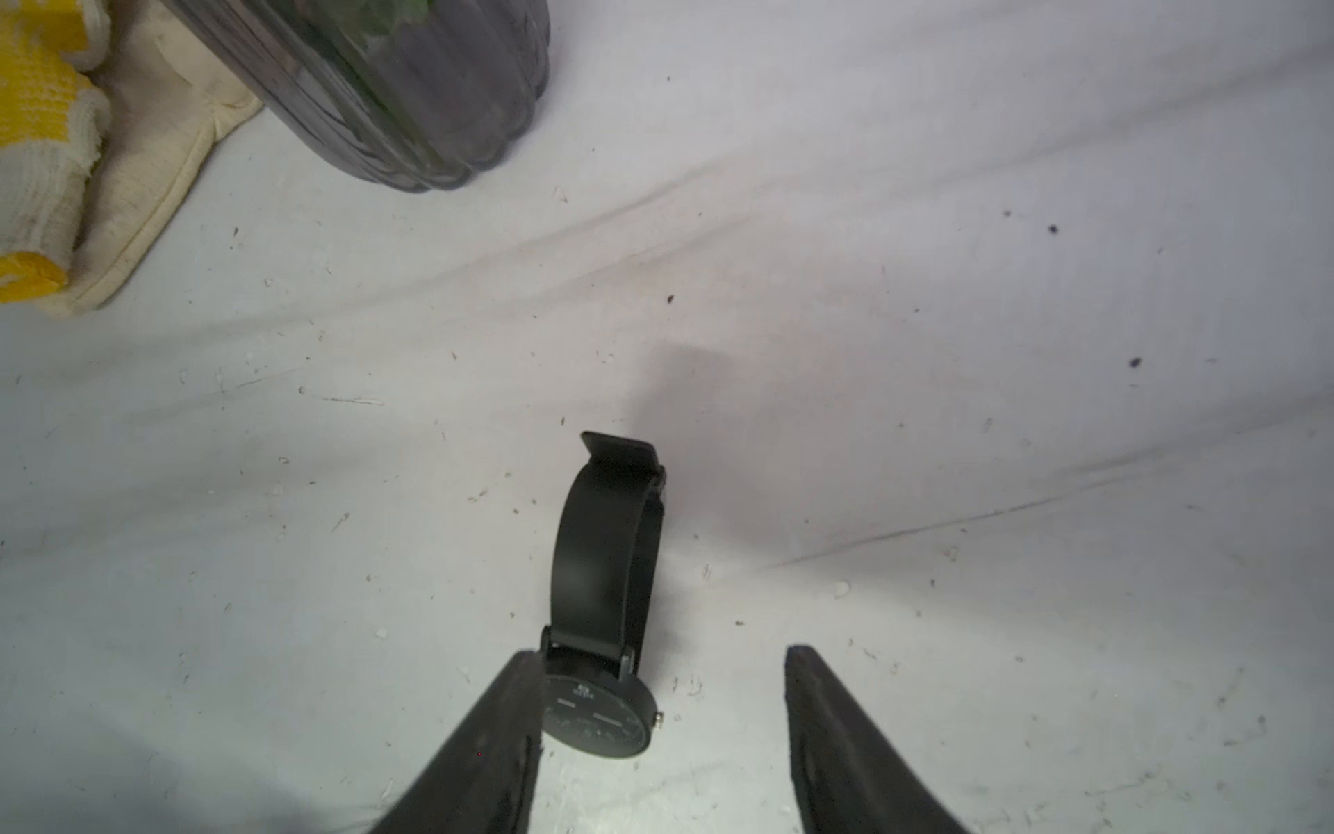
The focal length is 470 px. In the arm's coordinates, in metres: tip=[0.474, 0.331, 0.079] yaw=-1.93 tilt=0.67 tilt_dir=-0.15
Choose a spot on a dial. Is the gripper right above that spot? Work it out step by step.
Dial: pixel (604, 716)
Where the gripper would land: (689, 610)
Gap right in the image ≈ -0.021 m
Gap up in the image ≈ -0.022 m
Image right, in the arm's axes = (cos(yaw), sin(yaw)) = (cos(-1.93), sin(-1.93)) = (-0.352, -0.936)
Image up, in the arm's axes = (-sin(yaw), cos(yaw)) = (0.936, -0.352)
Move = gap right * image right + gap up * image up = -0.021 * (-0.352, -0.936) + (-0.022) * (0.936, -0.352) = (-0.013, 0.027) m
New position = tip + move = (0.474, 0.331) + (-0.013, 0.027) = (0.461, 0.358) m
Length of the move = sqrt((-0.013)^2 + 0.027^2) = 0.030 m
Lined up (within 0.02 m)? 0.030 >= 0.02, so no
